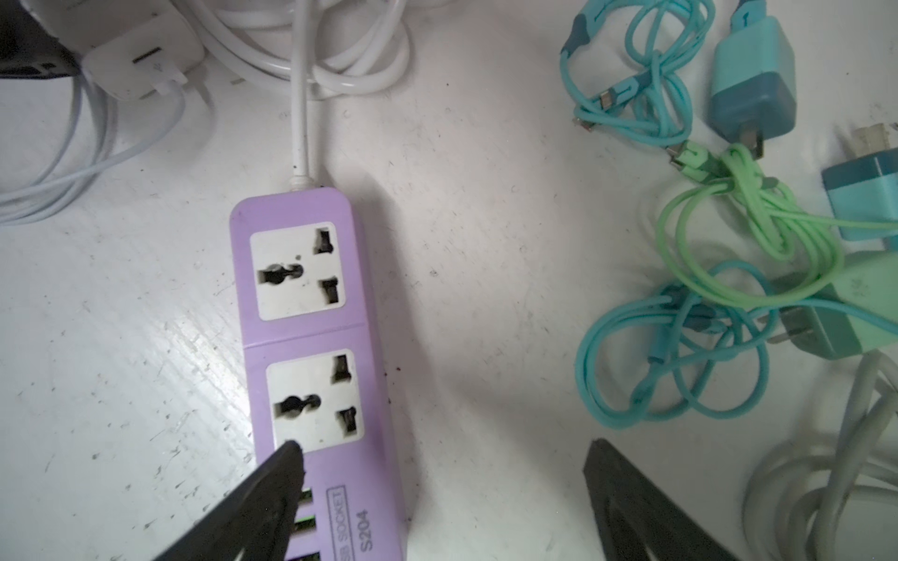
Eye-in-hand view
Operator: right or left: where does the plug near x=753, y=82 have to go to get to the purple power strip?
Robot: Left.
Operator: Which direction on screen, down or up, brings the purple power strip to the plug?
Robot: Up.
